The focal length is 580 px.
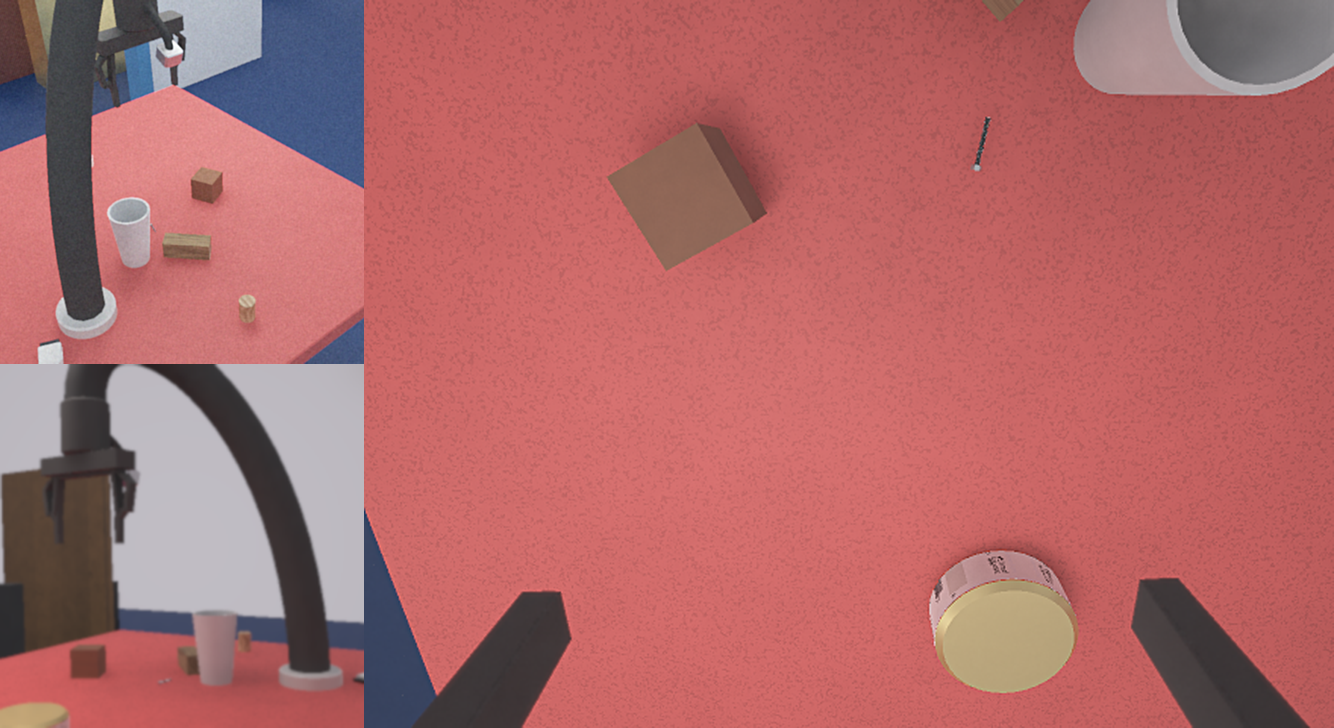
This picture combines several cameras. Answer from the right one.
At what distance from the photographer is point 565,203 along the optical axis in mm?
291

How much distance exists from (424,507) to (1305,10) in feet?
1.593

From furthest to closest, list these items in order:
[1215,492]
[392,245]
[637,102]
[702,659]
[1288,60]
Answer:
1. [702,659]
2. [1215,492]
3. [392,245]
4. [637,102]
5. [1288,60]

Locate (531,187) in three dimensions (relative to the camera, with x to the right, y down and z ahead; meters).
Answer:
(-0.158, -0.088, 0.288)

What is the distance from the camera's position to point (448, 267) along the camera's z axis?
30.2cm

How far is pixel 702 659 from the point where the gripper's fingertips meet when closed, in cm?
33.2

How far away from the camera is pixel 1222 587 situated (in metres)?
0.370

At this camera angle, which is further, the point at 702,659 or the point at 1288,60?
the point at 702,659

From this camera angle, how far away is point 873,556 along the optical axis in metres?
0.363

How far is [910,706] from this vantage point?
404 mm

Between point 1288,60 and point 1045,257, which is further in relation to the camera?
point 1045,257

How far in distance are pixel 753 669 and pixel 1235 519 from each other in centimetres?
32.3

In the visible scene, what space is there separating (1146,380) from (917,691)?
0.852 ft

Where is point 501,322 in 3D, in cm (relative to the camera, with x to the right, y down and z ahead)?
(-18.7, -2.2, 31.2)

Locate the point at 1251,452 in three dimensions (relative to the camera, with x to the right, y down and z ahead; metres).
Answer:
(0.235, 0.052, 0.338)

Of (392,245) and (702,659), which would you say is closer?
(392,245)

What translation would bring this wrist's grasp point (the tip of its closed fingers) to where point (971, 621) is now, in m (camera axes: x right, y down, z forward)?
(0.071, 0.101, 0.223)

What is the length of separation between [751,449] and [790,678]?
0.176m

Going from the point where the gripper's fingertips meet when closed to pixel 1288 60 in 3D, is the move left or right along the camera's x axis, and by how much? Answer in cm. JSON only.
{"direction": "right", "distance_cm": 14.6}

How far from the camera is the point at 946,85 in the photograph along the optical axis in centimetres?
27.3

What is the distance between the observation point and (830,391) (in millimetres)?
325

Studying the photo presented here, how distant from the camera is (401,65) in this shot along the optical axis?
0.270m

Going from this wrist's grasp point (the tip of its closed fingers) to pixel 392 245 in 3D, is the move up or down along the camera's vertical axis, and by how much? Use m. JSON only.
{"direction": "up", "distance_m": 0.109}

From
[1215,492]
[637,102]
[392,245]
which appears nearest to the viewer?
[637,102]

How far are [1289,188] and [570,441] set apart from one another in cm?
40.5

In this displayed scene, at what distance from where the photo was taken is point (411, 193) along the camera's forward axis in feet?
0.950

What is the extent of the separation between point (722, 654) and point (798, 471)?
14.9 centimetres
